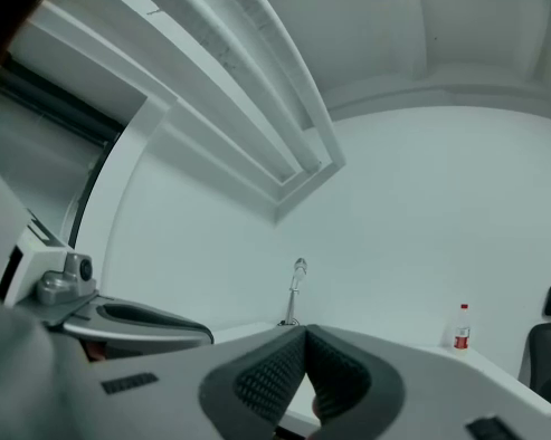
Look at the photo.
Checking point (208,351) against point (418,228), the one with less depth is point (208,351).
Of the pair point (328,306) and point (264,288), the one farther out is point (264,288).
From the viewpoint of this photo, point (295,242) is 111.6 centimetres away.
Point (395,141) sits 94.7 centimetres from the camera.
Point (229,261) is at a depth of 92.0 centimetres.
